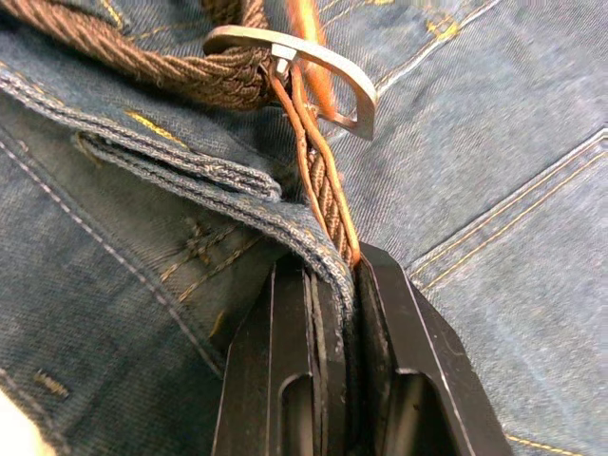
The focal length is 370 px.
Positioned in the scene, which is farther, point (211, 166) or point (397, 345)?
point (211, 166)

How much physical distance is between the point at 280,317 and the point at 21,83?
7.9cm

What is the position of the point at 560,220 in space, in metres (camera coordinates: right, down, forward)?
(0.091, -0.002, 0.131)

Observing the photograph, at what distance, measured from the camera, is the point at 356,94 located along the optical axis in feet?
0.311

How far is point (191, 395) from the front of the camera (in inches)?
3.31

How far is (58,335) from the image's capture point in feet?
0.269

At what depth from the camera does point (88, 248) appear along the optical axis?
0.306ft

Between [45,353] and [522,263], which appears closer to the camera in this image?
[45,353]

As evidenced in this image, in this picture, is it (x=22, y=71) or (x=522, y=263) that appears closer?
(x=22, y=71)

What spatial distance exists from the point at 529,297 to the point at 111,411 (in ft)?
0.389

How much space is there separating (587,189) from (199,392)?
15.2cm

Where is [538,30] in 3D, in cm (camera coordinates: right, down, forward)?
(10.7, -8.8, 16.7)

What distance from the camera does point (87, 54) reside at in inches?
3.62

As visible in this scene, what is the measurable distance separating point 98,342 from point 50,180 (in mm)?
44

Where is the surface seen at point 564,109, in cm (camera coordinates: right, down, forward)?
(10.9, -4.8, 15.4)

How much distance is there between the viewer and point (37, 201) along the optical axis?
9.3 centimetres

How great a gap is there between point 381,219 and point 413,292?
4.4 cm

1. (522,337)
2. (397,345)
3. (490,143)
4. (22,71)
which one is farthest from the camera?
(490,143)

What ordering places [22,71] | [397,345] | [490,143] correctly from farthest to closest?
[490,143]
[22,71]
[397,345]

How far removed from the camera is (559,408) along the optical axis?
101 mm

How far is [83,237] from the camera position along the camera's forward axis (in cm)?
9.4

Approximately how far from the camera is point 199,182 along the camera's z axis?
85 millimetres

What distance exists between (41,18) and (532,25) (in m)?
0.189
